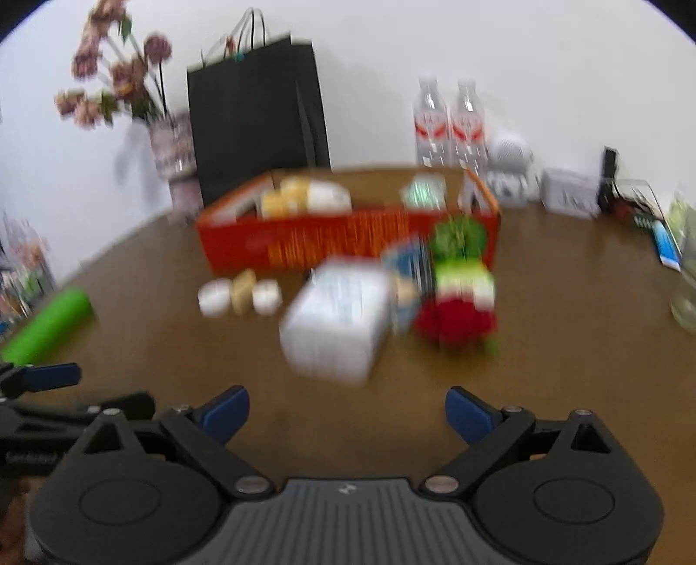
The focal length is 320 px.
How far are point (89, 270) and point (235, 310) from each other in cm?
44.0

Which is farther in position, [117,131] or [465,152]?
[117,131]

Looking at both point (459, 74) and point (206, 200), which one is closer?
point (459, 74)

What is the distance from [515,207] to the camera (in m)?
0.487

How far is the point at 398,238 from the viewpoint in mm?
301

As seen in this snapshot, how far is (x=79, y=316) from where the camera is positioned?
32.0cm

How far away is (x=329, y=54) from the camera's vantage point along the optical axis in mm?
475

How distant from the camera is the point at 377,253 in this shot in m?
0.315

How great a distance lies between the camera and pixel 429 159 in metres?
0.522

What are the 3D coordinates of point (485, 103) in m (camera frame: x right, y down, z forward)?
(0.248, -0.384, 0.464)

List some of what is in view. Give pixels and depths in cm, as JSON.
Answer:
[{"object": "orange cardboard box", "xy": [331, 244], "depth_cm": 31.7}, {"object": "yellow-and-white plush", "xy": [305, 200], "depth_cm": 46.3}, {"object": "white packet", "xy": [339, 322], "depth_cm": 20.4}, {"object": "white speaker", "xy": [509, 170], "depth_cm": 47.3}, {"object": "red-green-white knitted toy", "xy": [461, 296], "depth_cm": 22.1}, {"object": "black paper bag", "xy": [257, 113], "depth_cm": 47.8}]

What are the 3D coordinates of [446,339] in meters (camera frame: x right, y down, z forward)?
(0.065, 0.019, 0.211)

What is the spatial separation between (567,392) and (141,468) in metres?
0.235

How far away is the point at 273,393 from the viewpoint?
21.3cm

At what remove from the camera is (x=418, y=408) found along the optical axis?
193mm

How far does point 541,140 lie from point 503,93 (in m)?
0.114

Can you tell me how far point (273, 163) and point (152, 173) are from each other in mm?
478

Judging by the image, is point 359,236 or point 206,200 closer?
point 359,236
